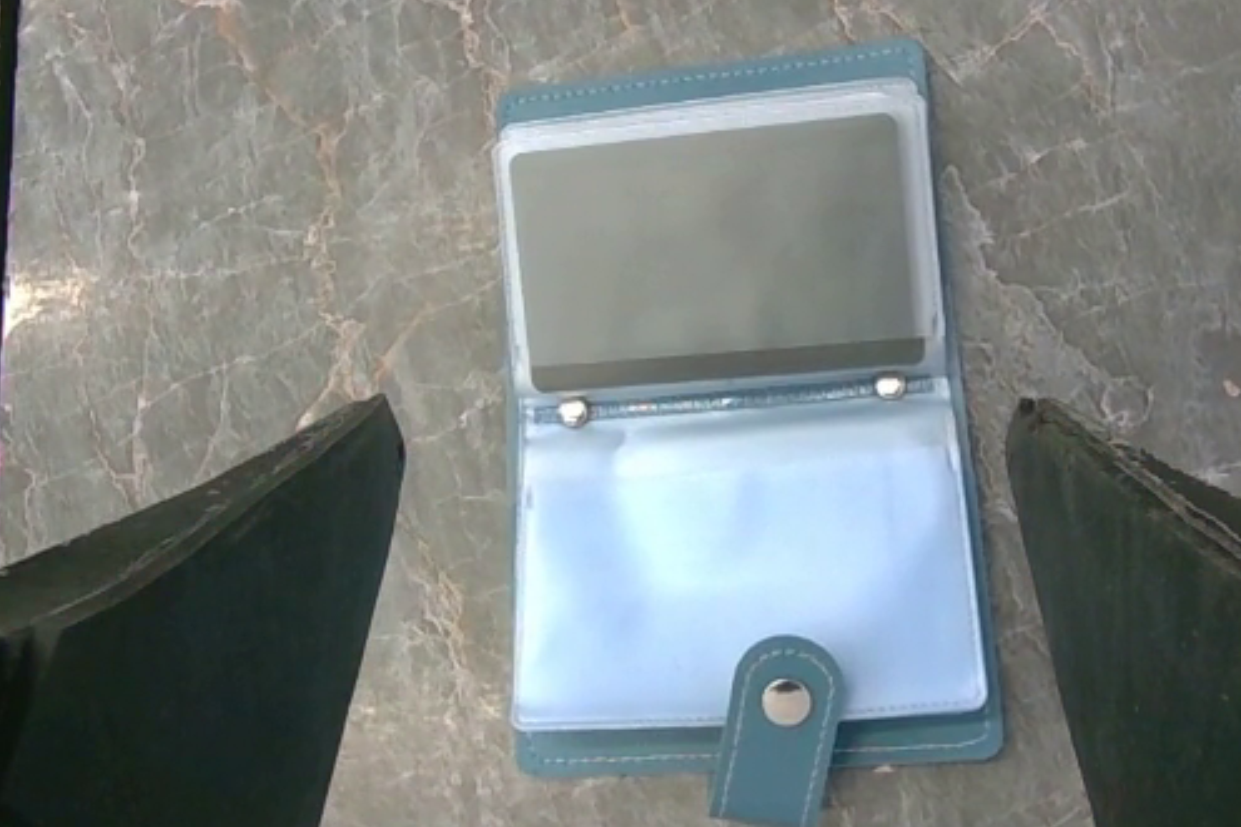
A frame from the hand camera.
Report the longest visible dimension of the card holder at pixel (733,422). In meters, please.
around 0.166 m
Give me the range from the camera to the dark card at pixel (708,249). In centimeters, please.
That's 23.4 cm.
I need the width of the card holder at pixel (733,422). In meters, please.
About 0.102 m.
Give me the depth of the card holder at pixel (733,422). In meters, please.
Depth: 0.239 m.
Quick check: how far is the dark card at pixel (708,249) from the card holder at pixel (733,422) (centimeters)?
Around 3.9 cm, point to point.
